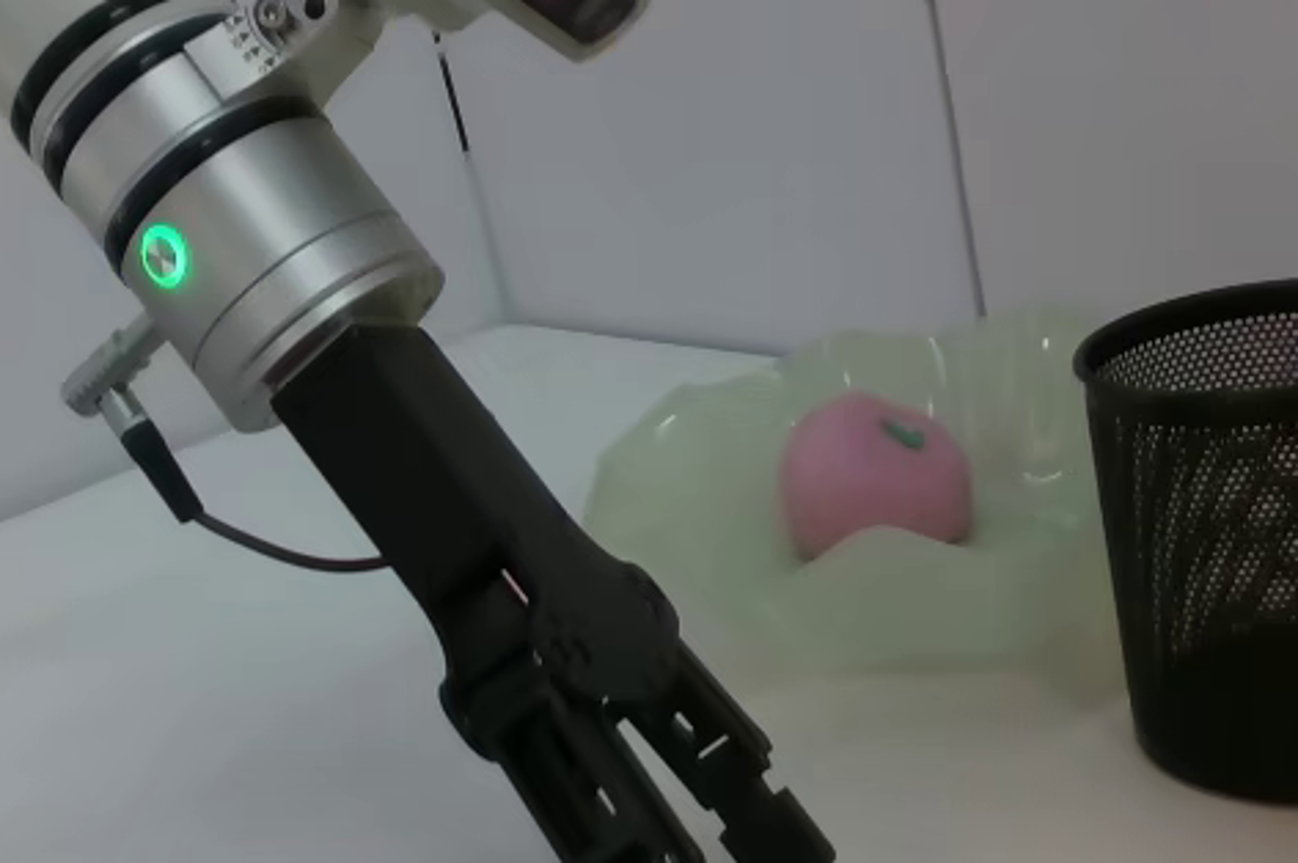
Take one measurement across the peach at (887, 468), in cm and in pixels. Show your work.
True size ~ 6.1 cm
Endpoints: (782, 482), (967, 459)
Size in the image = sqrt((967 - 782)**2 + (482 - 459)**2) = 186 px
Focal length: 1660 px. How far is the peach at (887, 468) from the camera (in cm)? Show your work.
Distance from the camera = focal length * true size / size in the image = 1660 * 6.1 / 186 = 54.4 cm
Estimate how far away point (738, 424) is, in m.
0.609
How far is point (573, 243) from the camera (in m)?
0.979
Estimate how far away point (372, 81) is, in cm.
100.7
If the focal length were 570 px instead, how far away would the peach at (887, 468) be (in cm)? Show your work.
Distance from the camera = focal length * true size / size in the image = 570 * 6.1 / 186 = 18.7 cm
